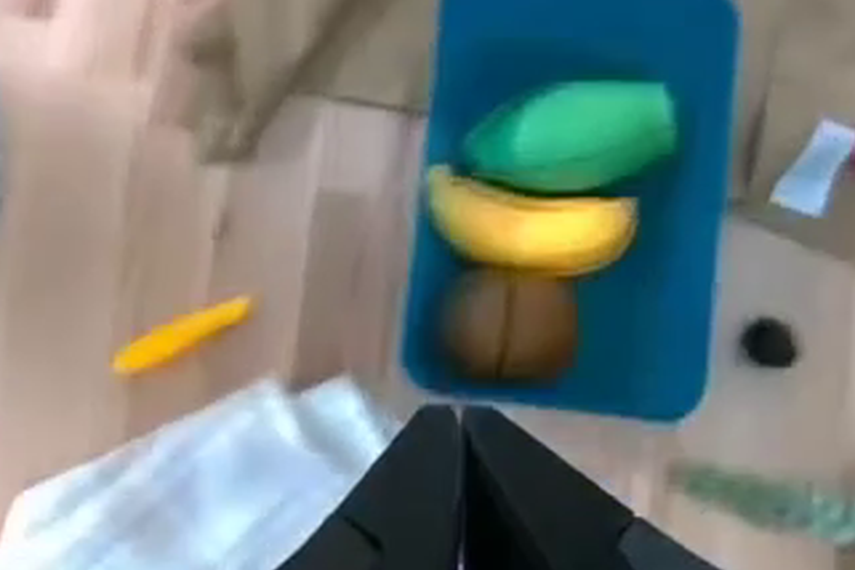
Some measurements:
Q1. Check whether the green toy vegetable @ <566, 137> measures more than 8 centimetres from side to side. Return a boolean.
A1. False

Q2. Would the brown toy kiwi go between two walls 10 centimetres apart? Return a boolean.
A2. True

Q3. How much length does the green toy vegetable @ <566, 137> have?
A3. Approximately 9.2 centimetres

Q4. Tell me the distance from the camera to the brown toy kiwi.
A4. Approximately 36.3 centimetres

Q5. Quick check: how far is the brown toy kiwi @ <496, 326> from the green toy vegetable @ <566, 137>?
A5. Approximately 8.7 centimetres

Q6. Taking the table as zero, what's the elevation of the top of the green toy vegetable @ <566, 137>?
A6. Approximately 5.0 centimetres

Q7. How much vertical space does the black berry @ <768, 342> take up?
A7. Approximately 1.7 centimetres

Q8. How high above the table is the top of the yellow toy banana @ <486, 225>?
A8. Approximately 3.5 centimetres

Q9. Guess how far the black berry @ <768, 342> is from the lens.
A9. Approximately 40.5 centimetres

